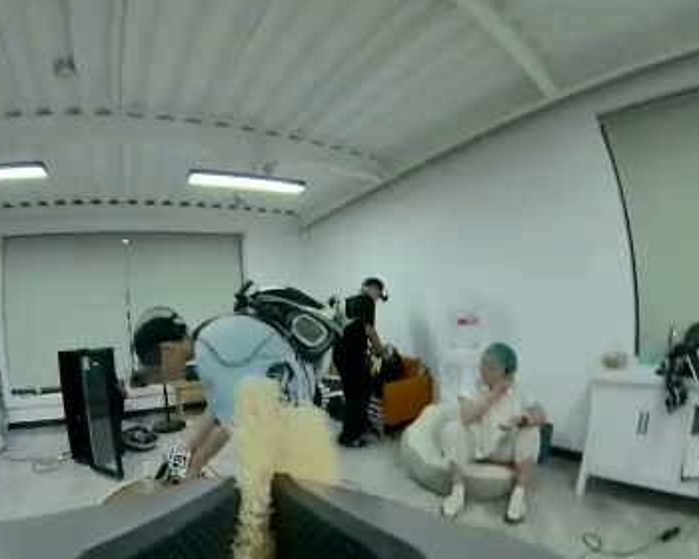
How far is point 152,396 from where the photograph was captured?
3161 millimetres

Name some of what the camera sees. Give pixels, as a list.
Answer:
- sponge (266, 424)

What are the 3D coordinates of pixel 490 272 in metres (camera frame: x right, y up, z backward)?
(1.266, 0.082, -2.738)

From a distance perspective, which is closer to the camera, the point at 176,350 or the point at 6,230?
the point at 176,350

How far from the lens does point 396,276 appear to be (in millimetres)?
3585

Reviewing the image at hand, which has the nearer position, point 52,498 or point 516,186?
point 52,498

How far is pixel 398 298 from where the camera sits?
139.34 inches

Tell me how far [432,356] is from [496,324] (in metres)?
0.788

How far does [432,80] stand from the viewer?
7.294ft

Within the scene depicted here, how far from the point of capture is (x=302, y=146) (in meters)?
2.841

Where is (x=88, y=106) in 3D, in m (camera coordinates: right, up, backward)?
(-1.791, 1.393, -1.573)

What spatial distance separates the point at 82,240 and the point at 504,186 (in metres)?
4.864

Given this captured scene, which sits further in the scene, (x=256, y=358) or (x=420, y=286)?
(x=420, y=286)

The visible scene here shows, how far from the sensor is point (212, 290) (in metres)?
4.136

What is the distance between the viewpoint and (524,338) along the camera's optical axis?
2462mm

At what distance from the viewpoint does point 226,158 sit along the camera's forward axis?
114.49 inches

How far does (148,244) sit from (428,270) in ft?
11.948

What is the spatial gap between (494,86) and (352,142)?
54.52 inches
